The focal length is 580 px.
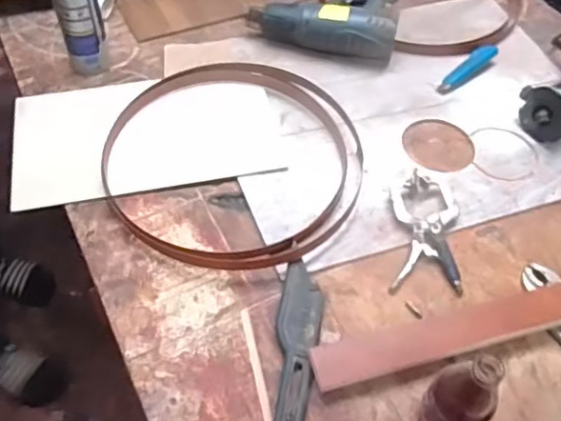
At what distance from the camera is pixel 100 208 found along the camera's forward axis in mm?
794

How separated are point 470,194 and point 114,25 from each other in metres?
0.674

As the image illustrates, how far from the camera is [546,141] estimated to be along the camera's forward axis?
90.1cm

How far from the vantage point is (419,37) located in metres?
1.054

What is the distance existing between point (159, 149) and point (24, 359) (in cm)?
85.7

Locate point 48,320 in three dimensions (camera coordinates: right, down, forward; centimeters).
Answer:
(-64.4, 30.5, 161.6)

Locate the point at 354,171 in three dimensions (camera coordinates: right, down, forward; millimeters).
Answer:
(108, -56, 845)

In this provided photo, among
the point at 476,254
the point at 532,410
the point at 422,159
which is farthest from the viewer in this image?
the point at 422,159

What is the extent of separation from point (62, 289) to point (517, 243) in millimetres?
1256

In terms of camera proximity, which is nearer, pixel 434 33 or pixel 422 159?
pixel 422 159

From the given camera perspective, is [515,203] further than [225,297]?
Yes

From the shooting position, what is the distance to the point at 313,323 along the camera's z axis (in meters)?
0.702

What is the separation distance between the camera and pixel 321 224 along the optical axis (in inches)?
30.74

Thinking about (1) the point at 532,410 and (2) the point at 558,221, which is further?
(2) the point at 558,221

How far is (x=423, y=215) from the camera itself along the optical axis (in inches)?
31.45

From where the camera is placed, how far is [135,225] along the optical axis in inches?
30.51

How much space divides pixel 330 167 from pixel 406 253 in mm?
172

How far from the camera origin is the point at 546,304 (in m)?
0.727

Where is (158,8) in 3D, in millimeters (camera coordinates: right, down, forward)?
(-225, -374, 1077)

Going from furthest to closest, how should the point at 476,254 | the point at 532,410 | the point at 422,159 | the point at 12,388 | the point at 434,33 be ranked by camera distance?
the point at 12,388 → the point at 434,33 → the point at 422,159 → the point at 476,254 → the point at 532,410

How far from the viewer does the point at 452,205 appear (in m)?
0.812

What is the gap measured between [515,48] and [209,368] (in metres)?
0.791

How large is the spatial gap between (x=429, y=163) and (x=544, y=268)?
0.226 metres
